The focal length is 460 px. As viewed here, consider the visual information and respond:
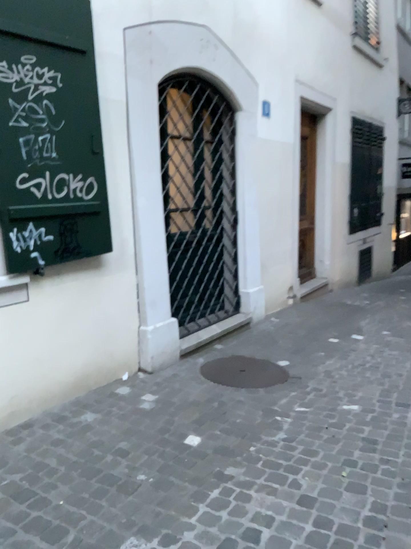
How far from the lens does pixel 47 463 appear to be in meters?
2.35

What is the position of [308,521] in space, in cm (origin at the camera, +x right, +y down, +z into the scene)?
(43, 106, 192)

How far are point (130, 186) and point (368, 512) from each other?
2.56 m

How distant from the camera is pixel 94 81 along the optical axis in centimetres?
300

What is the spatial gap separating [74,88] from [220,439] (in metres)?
2.30

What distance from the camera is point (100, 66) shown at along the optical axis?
3.12 m

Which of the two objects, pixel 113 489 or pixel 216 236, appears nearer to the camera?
pixel 113 489

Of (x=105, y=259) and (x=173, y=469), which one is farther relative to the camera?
(x=105, y=259)

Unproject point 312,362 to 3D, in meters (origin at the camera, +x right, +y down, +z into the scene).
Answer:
(0.93, 0.81, 3.94)

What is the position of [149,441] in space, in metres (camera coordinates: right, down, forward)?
(-0.31, 0.97, 2.57)

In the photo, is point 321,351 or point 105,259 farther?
point 321,351

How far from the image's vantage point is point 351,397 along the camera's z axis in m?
3.21

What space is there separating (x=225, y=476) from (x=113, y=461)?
0.58 meters

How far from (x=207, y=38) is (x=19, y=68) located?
2.08 m

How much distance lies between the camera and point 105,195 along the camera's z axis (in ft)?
10.5

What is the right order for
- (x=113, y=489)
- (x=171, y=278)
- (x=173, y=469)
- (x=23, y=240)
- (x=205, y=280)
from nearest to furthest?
1. (x=113, y=489)
2. (x=173, y=469)
3. (x=23, y=240)
4. (x=171, y=278)
5. (x=205, y=280)

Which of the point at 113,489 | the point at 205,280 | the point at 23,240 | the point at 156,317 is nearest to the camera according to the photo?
the point at 113,489

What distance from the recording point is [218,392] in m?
3.30

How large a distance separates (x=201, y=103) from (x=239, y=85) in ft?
1.75

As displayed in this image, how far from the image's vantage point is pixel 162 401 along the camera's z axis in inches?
123

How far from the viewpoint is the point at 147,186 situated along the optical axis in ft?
11.7

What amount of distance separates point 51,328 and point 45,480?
1.01 metres

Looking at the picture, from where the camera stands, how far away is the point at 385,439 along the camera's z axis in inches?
102
